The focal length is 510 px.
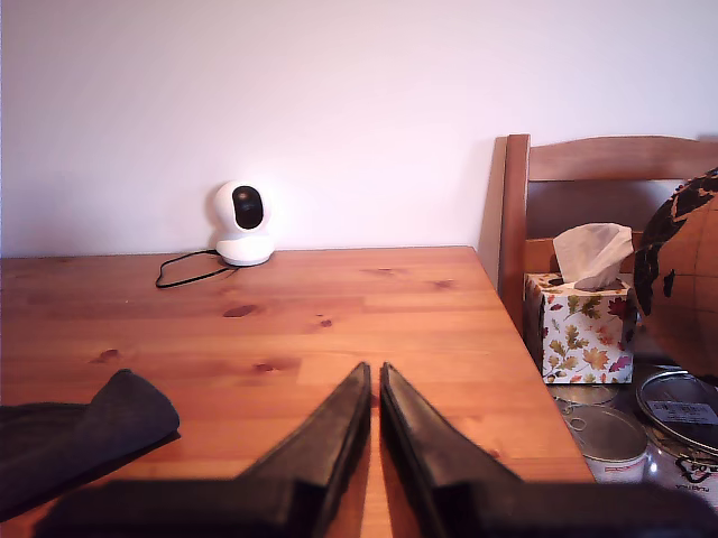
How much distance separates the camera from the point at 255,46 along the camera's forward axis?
0.701 m

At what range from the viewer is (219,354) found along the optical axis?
51.9 cm

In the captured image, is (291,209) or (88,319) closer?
(88,319)

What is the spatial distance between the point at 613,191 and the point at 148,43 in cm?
69.9

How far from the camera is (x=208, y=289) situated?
0.675m

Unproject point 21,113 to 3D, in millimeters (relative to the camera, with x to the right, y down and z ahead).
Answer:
(-491, -222, 731)

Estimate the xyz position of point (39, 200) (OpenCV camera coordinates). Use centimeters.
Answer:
(-49.6, -10.5, 78.2)

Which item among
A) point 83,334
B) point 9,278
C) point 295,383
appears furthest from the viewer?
point 9,278

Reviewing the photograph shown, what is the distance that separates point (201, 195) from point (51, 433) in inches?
17.84

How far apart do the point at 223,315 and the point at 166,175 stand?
0.287m

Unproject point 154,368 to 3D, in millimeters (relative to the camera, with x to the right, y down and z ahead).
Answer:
(-203, 96, 493)

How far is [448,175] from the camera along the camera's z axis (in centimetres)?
77.5

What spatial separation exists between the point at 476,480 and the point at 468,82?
2.372ft

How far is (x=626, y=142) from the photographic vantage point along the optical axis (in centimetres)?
74.9

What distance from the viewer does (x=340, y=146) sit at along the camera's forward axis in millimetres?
756

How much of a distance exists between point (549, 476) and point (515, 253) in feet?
1.480

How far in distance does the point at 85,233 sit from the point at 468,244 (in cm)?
60.4

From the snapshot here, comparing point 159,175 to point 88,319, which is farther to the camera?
point 159,175

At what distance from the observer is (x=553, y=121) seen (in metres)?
0.747

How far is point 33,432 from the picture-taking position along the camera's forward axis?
1.310ft

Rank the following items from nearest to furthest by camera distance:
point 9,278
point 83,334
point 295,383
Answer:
1. point 295,383
2. point 83,334
3. point 9,278

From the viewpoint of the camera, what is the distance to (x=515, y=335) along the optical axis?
22.65 inches
